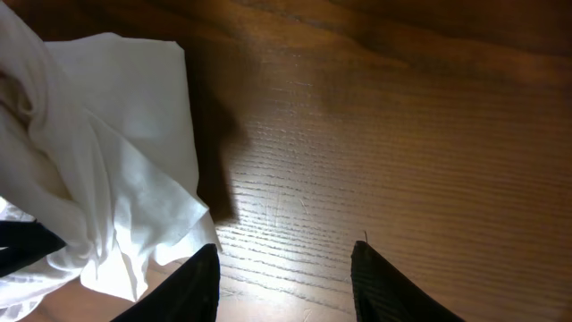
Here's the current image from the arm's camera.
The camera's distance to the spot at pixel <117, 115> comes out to 146 mm.
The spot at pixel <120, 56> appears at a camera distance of 151 mm.
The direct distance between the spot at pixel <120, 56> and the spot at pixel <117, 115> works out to 32 mm.
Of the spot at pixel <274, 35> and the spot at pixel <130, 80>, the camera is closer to the spot at pixel <130, 80>.
